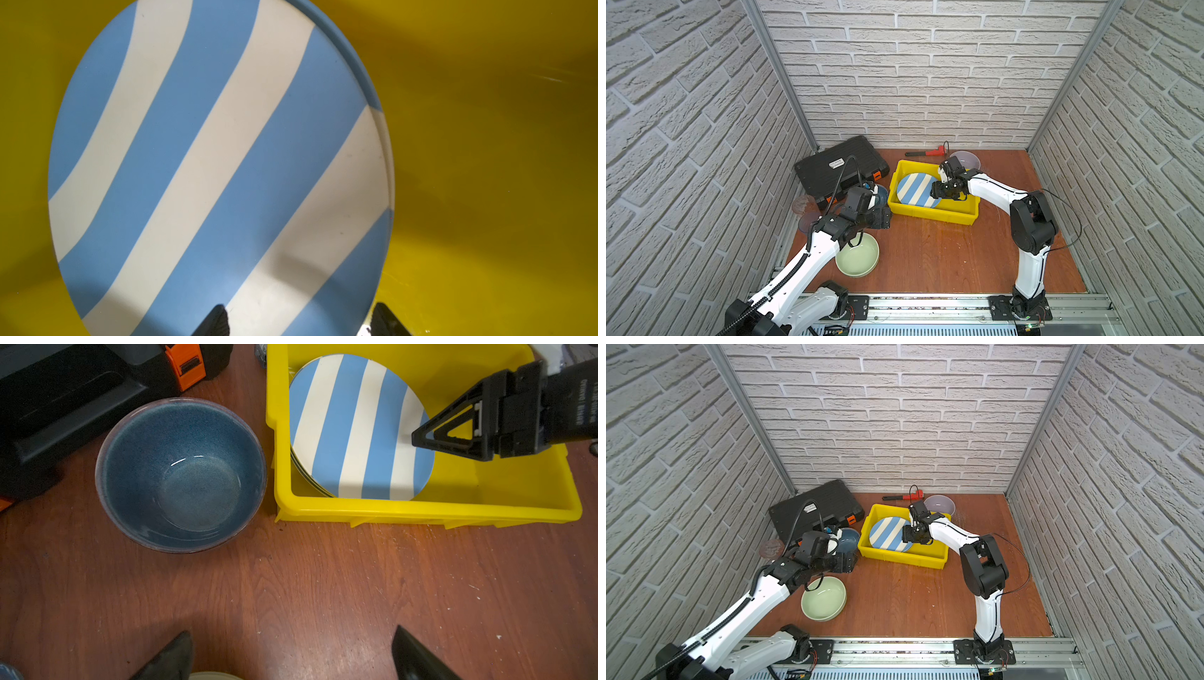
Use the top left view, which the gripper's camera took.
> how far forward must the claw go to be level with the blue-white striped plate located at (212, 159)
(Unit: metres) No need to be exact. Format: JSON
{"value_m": 0.05}
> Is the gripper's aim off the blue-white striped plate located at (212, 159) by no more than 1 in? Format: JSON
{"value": false}
